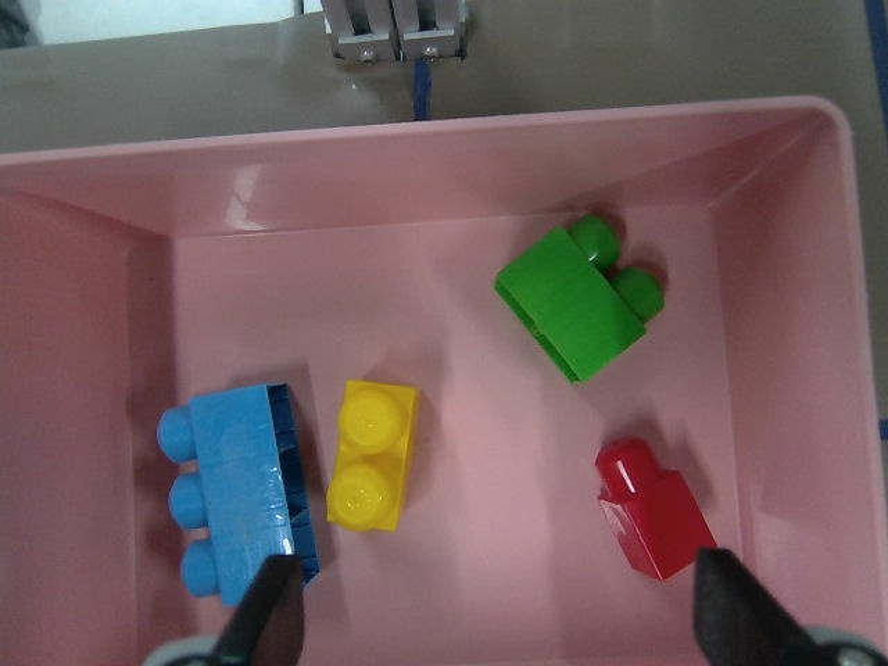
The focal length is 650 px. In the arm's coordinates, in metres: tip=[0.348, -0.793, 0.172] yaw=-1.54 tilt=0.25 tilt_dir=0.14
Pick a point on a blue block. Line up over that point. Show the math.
Blue block: pixel (244, 493)
Where the gripper would land: (483, 494)
Error right in the image ≈ -0.108 m
Error up in the image ≈ 0.006 m
Image right, in the arm's axes = (cos(yaw), sin(yaw)) = (cos(-1.54), sin(-1.54)) = (0.031, -1.000)
Image up, in the arm's axes = (-sin(yaw), cos(yaw)) = (1.000, 0.031)
Move = error right × image right + error up × image up = -0.108 × (0.031, -1.000) + 0.006 × (1.000, 0.031) = (0.003, 0.108) m
New position = tip + move = (0.348, -0.793) + (0.003, 0.108) = (0.351, -0.685) m
Distance to move = √(0.003² + 0.108²) = 0.108 m
Lined up to begin with (within 0.02 m)? 0.108 ≥ 0.02, so no
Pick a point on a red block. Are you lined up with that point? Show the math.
Red block: pixel (652, 512)
Where the gripper would land: (483, 494)
Error right in the image ≈ 0.074 m
Error up in the image ≈ -0.005 m
Image right, in the arm's axes = (cos(yaw), sin(yaw)) = (cos(-1.54), sin(-1.54)) = (0.031, -1.000)
Image up, in the arm's axes = (-sin(yaw), cos(yaw)) = (1.000, 0.031)
Move = error right × image right + error up × image up = 0.074 × (0.031, -1.000) + (-0.005) × (1.000, 0.031) = (-0.003, -0.074) m
New position = tip + move = (0.348, -0.793) + (-0.003, -0.074) = (0.345, -0.867) m
Distance to move = √((-0.003)² + (-0.074)²) = 0.074 m
Lined up (within 0.02 m)? 0.074 ≥ 0.02, so no
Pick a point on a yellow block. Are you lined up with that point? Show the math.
Yellow block: pixel (378, 415)
Where the gripper would land: (483, 494)
Error right in the image ≈ -0.044 m
Error up in the image ≈ 0.039 m
Image right, in the arm's axes = (cos(yaw), sin(yaw)) = (cos(-1.54), sin(-1.54)) = (0.031, -1.000)
Image up, in the arm's axes = (-sin(yaw), cos(yaw)) = (1.000, 0.031)
Move = error right × image right + error up × image up = -0.044 × (0.031, -1.000) + 0.039 × (1.000, 0.031) = (0.038, 0.045) m
New position = tip + move = (0.348, -0.793) + (0.038, 0.045) = (0.386, -0.748) m
Distance to move = √(0.038² + 0.045²) = 0.059 m
Lined up (within 0.02 m)? 0.059 ≥ 0.02, so no
